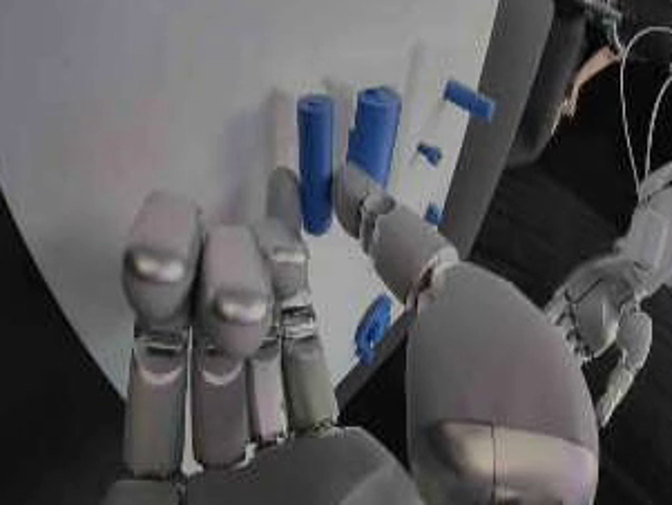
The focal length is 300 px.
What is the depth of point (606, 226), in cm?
217.1
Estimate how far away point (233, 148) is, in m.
0.123
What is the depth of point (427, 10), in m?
0.171
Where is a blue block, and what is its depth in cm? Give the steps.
Location: (373, 132)
Endpoints: (352, 132), (396, 140)
Size in pixels = sqrt((396 - 352)^2 + (140 - 132)^2) = 45 px
Physical size: about 2.4 cm
Depth = focal length * physical size / size in pixels = 300 * 2.4 / 45 = 16.0 cm
